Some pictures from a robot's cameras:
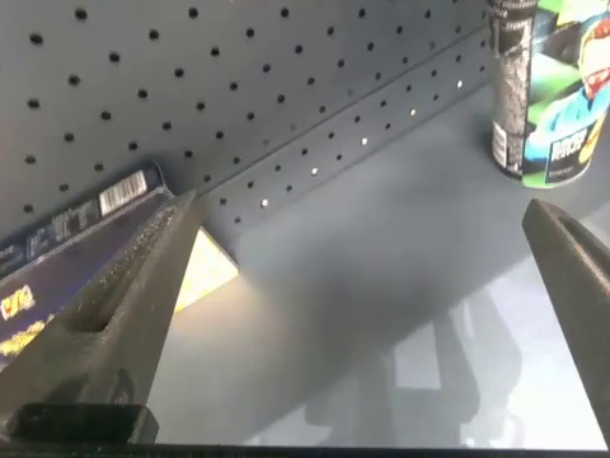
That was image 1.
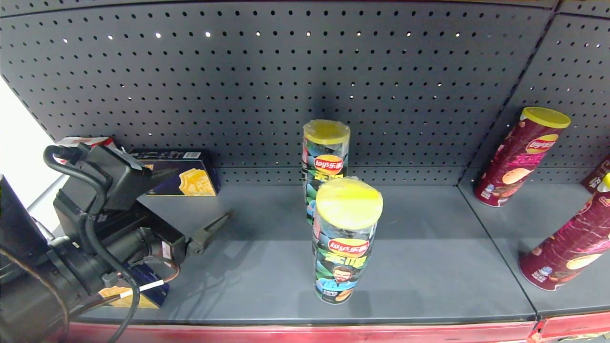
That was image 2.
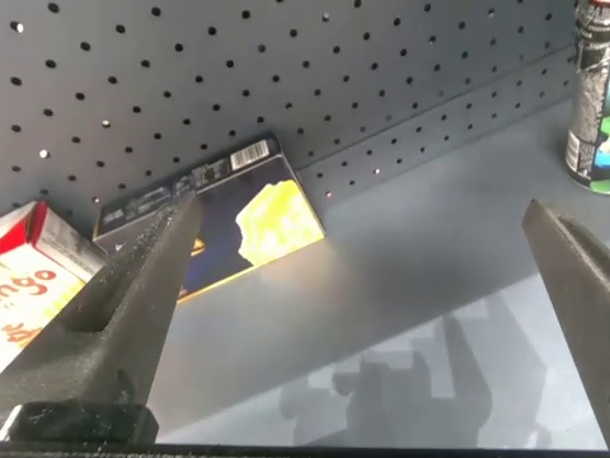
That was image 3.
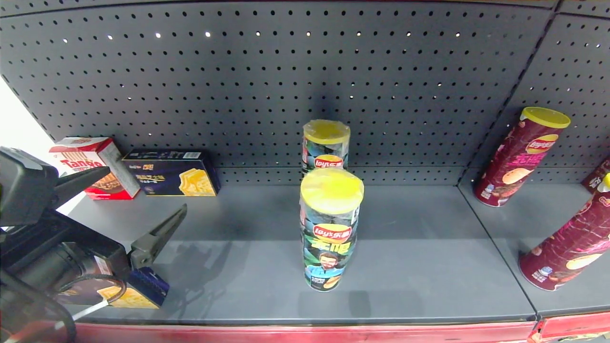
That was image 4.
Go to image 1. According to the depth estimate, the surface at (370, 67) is thirty-one centimetres from the camera.
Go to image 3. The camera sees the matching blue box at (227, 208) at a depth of thirty-four centimetres.
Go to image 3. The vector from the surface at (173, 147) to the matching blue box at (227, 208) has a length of six centimetres.
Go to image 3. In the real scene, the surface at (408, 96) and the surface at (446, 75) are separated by four centimetres, point to point.
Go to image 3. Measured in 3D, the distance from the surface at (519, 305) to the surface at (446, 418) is ten centimetres.
